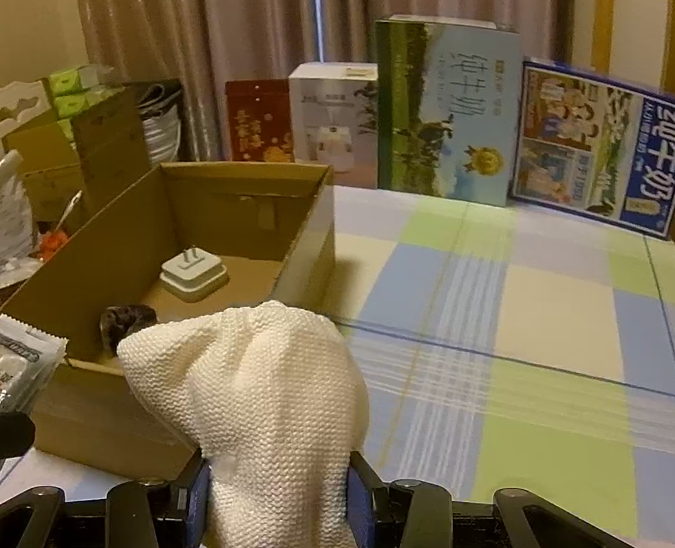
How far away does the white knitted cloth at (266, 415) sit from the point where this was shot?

About 11.3 centimeters.

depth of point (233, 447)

About 11.2 centimeters.

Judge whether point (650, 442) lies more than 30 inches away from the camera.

No.

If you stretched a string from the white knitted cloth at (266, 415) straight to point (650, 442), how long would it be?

About 41.8 centimeters.

